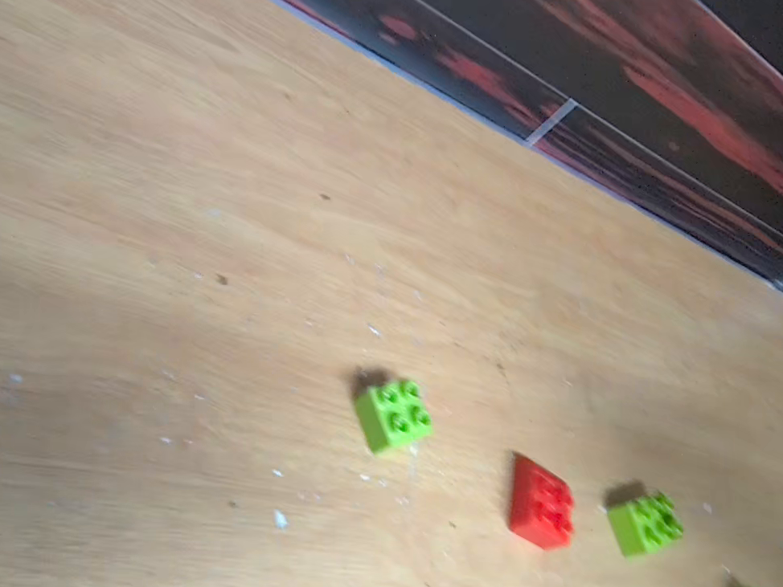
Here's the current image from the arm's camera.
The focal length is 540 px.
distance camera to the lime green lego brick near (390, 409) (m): 0.30
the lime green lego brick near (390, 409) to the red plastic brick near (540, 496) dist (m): 0.12
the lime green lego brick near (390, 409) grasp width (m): 0.04
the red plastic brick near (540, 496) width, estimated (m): 0.04
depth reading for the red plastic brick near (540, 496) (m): 0.34
